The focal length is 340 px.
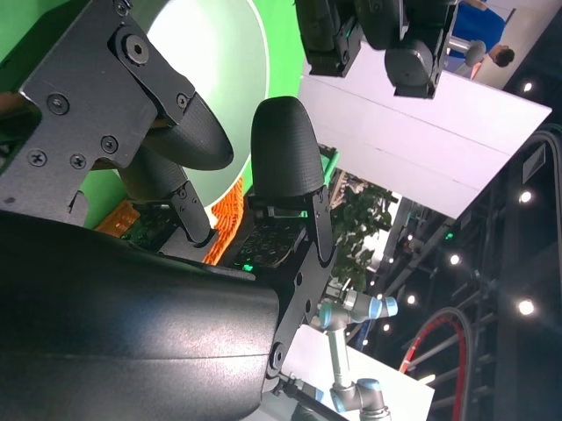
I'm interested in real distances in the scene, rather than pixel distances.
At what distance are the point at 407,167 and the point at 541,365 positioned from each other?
2.22 metres

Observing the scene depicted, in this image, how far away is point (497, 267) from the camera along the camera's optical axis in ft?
14.94

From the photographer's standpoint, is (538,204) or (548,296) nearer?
(548,296)

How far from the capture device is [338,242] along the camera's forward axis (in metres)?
4.39

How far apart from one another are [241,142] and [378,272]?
6.03 metres

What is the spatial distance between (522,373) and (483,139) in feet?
7.88

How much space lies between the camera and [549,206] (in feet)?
12.68

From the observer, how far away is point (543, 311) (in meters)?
3.30

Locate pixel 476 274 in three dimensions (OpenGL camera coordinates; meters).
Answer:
(2.656, -0.904, -4.736)

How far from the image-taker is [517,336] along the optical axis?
3496 mm

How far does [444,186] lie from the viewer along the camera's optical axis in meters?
2.72

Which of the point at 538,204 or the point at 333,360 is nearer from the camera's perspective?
the point at 333,360

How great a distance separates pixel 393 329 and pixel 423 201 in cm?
387.9

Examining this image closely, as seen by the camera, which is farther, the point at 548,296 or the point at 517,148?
the point at 548,296

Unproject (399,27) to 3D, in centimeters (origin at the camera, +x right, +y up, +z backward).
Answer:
(6.9, 11.2, -20.7)

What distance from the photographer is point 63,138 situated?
6.3 cm

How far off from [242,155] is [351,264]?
4.11 meters

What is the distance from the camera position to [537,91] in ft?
16.72

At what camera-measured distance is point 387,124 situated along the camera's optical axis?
8.561ft

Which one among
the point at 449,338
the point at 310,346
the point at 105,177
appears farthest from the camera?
the point at 449,338

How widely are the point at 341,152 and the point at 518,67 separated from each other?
13.180ft

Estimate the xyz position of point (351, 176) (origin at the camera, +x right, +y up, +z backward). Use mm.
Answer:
(669, 340, -3514)

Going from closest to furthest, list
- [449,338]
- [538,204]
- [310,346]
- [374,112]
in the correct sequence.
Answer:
[310,346] < [374,112] < [538,204] < [449,338]
